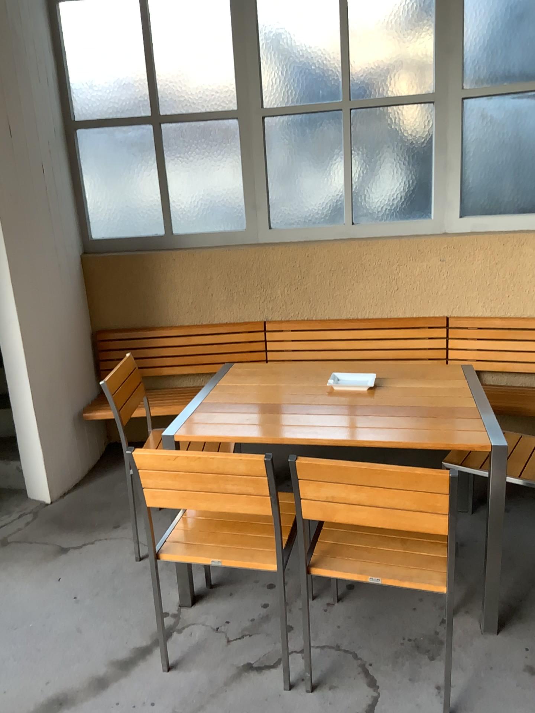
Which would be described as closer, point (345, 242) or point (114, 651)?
point (114, 651)

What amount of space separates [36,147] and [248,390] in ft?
5.74

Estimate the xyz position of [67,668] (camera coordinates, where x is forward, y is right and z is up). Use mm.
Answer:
(2088, -699, -1122)

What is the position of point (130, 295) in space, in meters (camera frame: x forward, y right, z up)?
(3.70, -0.84, 0.33)

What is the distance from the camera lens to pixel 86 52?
11.5ft

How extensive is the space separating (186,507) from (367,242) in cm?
220

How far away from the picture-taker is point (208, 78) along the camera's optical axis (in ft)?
11.6

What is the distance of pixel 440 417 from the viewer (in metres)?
2.21

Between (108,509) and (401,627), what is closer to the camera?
(401,627)

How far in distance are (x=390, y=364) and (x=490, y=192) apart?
1225 millimetres

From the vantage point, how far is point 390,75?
11.1ft

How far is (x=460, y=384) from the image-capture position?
2.49 m

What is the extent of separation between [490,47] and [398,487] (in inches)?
108

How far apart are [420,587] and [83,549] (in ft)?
5.55

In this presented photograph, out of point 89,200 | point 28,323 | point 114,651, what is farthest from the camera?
point 89,200

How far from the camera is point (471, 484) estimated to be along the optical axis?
2160 millimetres

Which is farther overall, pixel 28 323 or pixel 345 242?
pixel 345 242

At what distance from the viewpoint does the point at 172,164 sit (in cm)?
367

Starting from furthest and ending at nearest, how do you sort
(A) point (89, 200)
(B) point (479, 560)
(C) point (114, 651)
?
1. (A) point (89, 200)
2. (B) point (479, 560)
3. (C) point (114, 651)

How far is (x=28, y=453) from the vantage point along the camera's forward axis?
317 cm

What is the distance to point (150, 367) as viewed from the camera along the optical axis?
374 centimetres

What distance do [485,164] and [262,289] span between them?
147 centimetres

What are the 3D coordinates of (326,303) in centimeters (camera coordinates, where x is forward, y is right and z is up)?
(363, 36, 27)
